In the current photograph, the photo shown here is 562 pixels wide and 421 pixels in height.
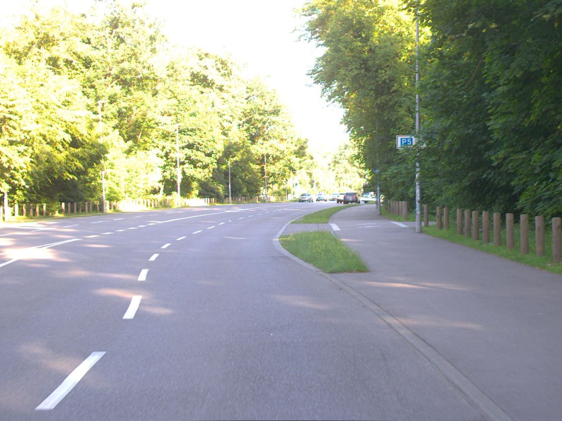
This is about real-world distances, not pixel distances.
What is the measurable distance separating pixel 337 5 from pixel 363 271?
44.3 meters

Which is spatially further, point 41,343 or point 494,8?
point 494,8

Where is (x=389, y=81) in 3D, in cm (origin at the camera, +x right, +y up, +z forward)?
(553, 654, 6121)

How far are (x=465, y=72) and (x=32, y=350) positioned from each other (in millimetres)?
26239

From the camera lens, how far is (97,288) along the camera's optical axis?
59.6 ft

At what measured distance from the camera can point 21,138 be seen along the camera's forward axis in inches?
2633

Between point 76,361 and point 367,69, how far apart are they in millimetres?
50262

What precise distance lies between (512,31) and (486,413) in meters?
18.8

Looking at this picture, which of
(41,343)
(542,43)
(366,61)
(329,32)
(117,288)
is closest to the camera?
(41,343)

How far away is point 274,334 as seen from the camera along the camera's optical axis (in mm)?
12675

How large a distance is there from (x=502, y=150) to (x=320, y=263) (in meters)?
11.0

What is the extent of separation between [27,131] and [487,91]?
35252 millimetres

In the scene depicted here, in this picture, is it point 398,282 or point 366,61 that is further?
point 366,61

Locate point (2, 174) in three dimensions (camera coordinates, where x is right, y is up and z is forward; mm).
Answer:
(-14925, 1939, 64416)

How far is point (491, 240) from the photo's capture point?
2987 centimetres

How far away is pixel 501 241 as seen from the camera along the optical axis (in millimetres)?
29127

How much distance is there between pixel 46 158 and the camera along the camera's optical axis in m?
70.1

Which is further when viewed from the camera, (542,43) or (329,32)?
(329,32)

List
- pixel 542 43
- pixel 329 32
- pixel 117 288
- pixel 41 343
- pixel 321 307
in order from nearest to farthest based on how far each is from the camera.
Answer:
pixel 41 343, pixel 321 307, pixel 117 288, pixel 542 43, pixel 329 32

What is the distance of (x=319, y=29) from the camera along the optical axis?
2671 inches

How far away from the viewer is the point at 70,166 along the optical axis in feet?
245

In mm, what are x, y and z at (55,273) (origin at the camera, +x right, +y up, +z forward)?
(-3963, -1094, 21143)

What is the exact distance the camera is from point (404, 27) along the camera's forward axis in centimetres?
6069
